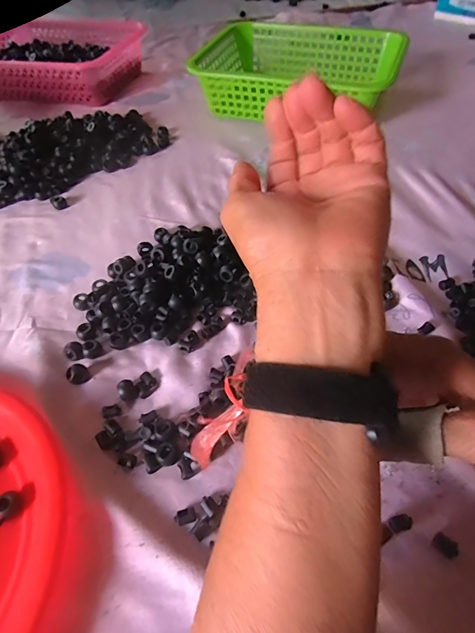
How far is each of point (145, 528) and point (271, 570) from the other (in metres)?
0.147

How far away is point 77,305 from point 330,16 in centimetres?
84.2

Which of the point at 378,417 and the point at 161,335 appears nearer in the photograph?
the point at 378,417

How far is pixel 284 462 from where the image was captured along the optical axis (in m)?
0.161

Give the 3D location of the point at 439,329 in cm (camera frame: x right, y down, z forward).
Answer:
(18.0, 1.1, 35.1)

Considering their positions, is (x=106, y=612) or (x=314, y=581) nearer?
(x=314, y=581)

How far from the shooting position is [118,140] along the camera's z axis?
56.7cm

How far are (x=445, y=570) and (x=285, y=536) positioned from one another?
6.52 inches

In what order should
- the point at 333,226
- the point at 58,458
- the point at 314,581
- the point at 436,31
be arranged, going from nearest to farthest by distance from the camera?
the point at 314,581, the point at 333,226, the point at 58,458, the point at 436,31

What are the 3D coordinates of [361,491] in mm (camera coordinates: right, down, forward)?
(50, 71, 160)

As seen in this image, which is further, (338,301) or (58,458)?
(58,458)

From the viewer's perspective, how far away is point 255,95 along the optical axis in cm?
56.8

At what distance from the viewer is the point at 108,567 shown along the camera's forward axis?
0.262 m

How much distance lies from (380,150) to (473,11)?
0.828 metres

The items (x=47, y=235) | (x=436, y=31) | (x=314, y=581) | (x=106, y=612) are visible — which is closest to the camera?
(x=314, y=581)

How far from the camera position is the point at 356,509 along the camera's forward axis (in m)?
0.159

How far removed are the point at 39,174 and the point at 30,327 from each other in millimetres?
246

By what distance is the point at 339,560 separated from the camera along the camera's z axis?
154 millimetres

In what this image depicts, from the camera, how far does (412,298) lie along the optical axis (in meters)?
0.374

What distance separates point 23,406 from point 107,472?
86 millimetres

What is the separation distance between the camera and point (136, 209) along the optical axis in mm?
498

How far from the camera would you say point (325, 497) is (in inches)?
6.22

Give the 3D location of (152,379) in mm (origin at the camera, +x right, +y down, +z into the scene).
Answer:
(-74, 55, 342)
